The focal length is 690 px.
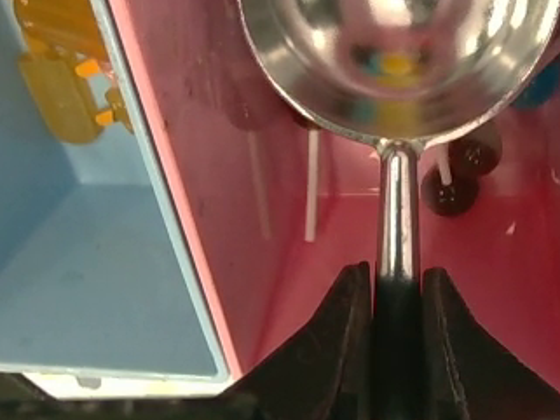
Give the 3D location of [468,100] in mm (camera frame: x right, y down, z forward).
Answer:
(35, -21, 124)

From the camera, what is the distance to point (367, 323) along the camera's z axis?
111 mm

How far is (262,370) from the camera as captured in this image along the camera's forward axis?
92mm

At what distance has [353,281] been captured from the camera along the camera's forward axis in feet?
0.42

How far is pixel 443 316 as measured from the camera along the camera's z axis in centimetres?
10.6

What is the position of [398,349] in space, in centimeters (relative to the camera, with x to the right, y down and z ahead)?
(2.1, 2.5, 12.0)

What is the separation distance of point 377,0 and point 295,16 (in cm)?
1.5

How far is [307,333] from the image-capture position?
0.10 metres

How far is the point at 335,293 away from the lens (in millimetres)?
122

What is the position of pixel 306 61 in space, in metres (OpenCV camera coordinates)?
(0.005, -0.027, 0.126)

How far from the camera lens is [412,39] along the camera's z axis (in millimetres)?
120

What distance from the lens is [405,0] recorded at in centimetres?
11.6

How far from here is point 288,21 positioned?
0.398 feet
